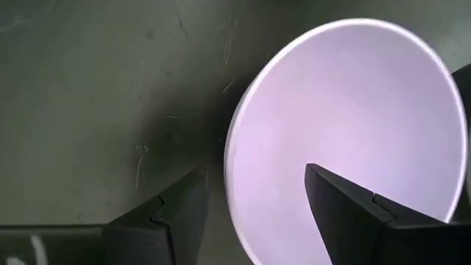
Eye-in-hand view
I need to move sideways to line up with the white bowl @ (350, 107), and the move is 8cm right.
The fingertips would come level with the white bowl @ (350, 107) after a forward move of 8cm.
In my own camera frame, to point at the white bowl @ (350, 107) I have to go up.
